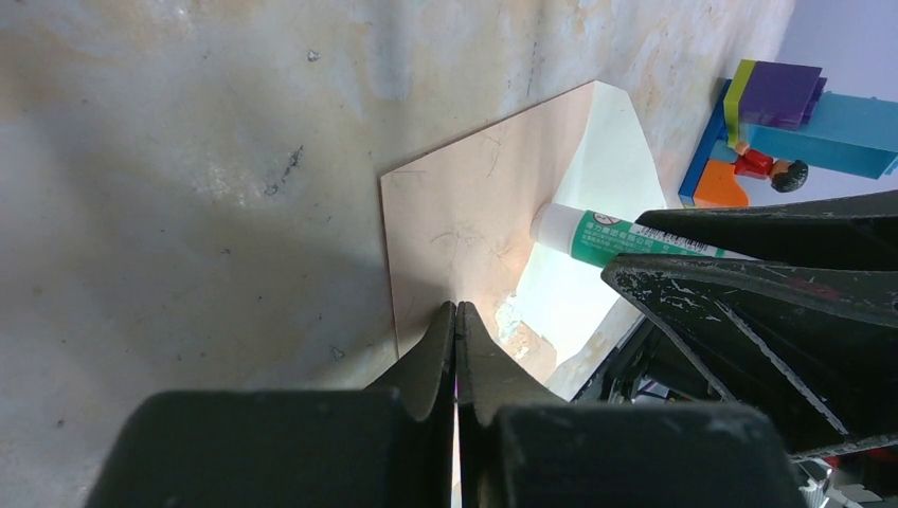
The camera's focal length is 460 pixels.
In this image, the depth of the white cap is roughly 17 centimetres.
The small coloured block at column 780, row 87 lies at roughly 31 centimetres from the camera.
